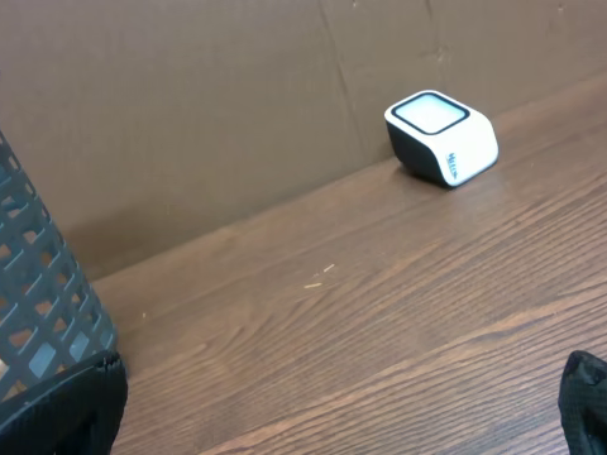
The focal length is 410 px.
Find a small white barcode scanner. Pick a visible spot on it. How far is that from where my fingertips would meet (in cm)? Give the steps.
Where the fingertips would meet: at (333, 374), depth ~ 9.5 cm
Small white barcode scanner: at (440, 132), depth ~ 48.5 cm
Forward = object depth - fingertip depth = 48.5 - 9.5 = 39.0 cm
Right of the fingertips ~ 12.3 cm
Down from the fingertips ~ -14.8 cm
Total distance = sqrt(forward**2 + right**2 + down**2) = sqrt(39.0**2 + 12.3**2 + (-14.8)**2) = 43.5 cm
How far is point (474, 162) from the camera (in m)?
0.495
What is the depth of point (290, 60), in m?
0.557
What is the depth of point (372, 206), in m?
0.528
